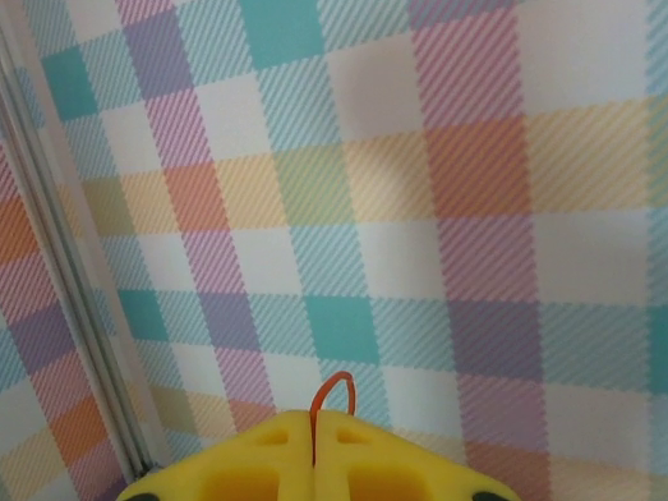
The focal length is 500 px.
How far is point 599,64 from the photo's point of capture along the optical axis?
1.304 feet

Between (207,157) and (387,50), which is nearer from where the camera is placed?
(387,50)

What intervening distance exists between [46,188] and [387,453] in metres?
0.814

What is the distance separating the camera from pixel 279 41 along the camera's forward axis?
506 mm

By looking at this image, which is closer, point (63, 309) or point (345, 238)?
point (345, 238)

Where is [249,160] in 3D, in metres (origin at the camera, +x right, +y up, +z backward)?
(-0.097, 0.104, -0.574)

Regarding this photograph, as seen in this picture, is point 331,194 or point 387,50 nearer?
point 387,50

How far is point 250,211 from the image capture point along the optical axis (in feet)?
1.964

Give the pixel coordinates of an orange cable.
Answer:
(335,381)

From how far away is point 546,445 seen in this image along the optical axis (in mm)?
533

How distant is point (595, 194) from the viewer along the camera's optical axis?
0.431 m

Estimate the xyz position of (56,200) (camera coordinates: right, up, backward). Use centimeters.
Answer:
(-43.0, 7.8, -75.3)

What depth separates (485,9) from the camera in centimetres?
41.8

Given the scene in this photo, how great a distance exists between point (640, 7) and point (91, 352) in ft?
2.769

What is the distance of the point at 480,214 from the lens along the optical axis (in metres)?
0.479

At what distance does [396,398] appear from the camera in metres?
0.600

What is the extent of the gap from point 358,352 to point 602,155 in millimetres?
330

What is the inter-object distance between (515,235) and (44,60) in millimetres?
650
